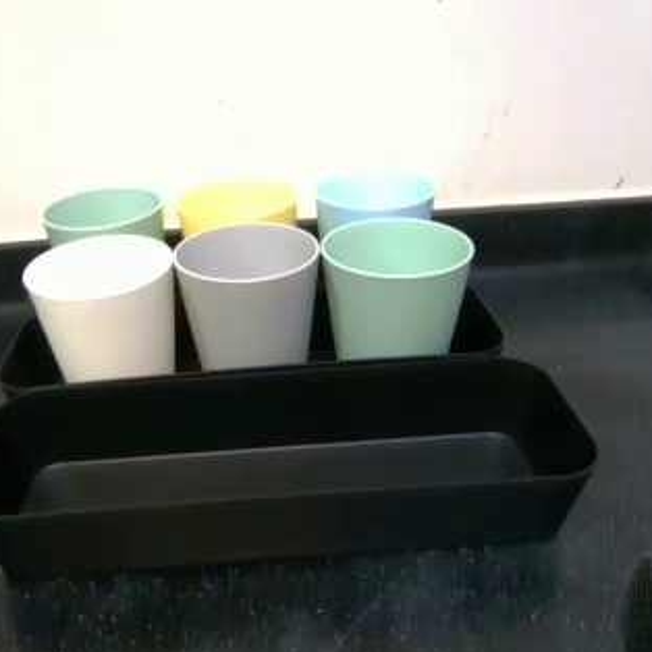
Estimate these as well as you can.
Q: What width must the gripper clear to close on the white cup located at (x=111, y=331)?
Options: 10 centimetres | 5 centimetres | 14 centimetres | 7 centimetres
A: 7 centimetres
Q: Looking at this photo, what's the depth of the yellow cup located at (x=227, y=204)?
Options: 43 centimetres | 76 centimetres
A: 43 centimetres
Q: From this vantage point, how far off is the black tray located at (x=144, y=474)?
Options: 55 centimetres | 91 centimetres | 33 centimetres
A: 33 centimetres
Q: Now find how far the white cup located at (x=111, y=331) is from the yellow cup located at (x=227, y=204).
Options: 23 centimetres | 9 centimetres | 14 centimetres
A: 14 centimetres
